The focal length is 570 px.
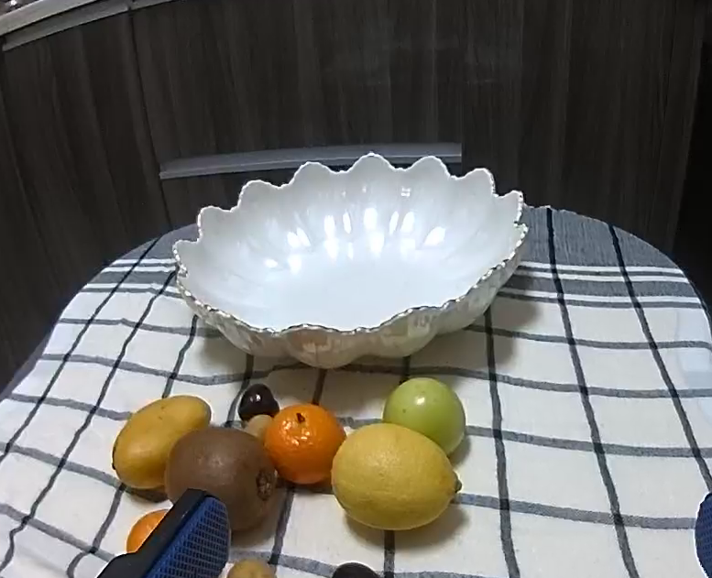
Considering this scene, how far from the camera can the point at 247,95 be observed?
0.96m

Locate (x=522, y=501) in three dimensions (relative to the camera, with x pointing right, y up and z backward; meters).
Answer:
(0.088, -0.116, -0.282)

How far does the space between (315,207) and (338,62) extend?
0.46 m

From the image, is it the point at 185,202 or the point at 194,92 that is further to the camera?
the point at 185,202

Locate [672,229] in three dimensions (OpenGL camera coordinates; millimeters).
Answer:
(588, 121, -942)

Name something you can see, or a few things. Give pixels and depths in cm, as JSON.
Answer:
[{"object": "green fruit", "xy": [424, 413], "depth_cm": 30.1}]

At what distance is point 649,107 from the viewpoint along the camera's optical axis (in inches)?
32.86

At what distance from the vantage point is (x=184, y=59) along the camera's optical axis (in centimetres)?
93.6

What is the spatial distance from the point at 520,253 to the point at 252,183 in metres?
0.28

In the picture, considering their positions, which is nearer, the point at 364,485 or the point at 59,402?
the point at 364,485

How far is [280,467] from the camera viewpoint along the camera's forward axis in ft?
1.00

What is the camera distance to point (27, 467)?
34.1 centimetres

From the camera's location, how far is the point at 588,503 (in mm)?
272

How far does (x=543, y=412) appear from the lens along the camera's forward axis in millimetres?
337

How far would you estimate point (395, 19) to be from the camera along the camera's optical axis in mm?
848

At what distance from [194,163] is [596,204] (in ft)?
2.48

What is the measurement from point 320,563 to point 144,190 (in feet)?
3.23
